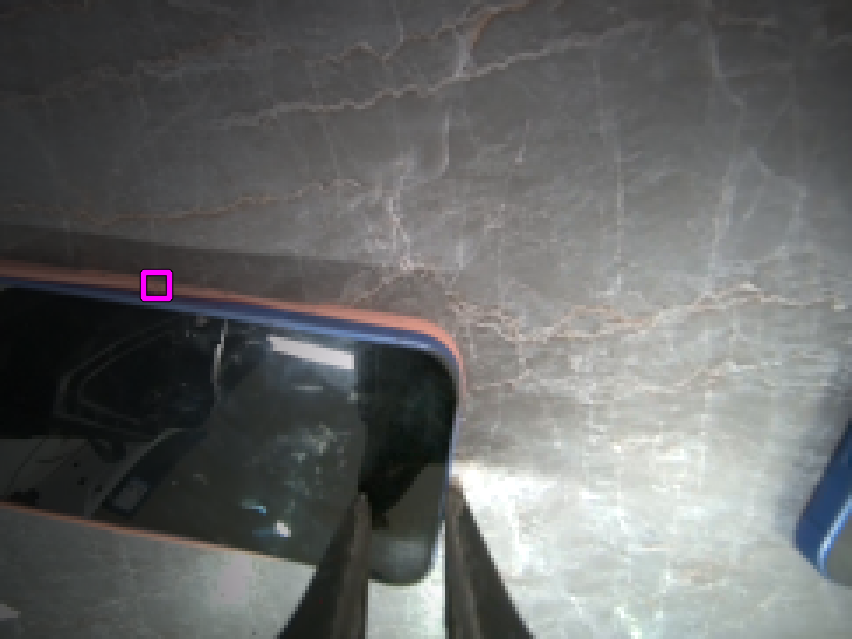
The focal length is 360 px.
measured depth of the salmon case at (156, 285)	3.9 in
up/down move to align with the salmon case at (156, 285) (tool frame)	1.9 in up
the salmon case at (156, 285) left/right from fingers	2.6 in to the left
